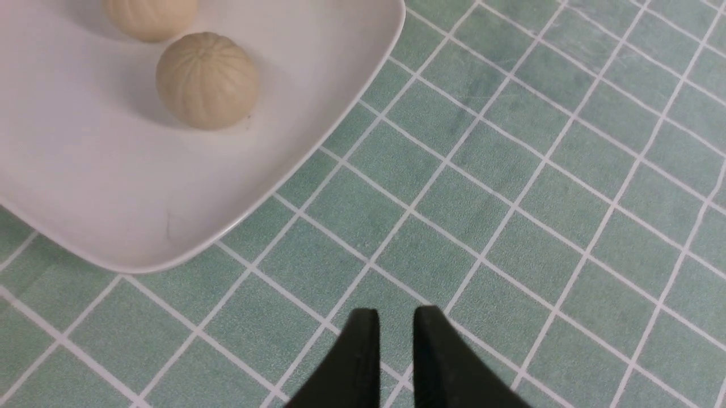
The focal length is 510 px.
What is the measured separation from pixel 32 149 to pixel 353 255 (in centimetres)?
18.2

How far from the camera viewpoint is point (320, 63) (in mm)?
319

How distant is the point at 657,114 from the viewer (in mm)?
343

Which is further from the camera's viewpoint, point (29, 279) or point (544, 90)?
point (544, 90)

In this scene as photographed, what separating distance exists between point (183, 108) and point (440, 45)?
0.17 metres

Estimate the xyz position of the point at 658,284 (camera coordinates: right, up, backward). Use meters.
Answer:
(0.162, -0.041, -0.295)

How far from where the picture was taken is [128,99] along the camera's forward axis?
0.971 ft

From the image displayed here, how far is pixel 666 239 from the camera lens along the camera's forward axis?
307 mm

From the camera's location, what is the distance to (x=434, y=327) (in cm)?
10.4

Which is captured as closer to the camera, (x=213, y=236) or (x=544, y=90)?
(x=213, y=236)

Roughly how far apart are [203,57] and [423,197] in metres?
0.14

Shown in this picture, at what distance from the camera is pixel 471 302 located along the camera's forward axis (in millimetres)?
279

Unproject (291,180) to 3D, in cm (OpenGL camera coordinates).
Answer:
(-4.7, 1.9, -29.5)

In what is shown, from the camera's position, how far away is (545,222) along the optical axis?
0.994 feet

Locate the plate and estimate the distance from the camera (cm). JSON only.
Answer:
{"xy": [85, 187], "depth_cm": 27.3}

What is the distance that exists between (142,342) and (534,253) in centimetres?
21.3

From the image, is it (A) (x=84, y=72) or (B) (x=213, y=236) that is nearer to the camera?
(B) (x=213, y=236)

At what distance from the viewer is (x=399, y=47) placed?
0.34 metres
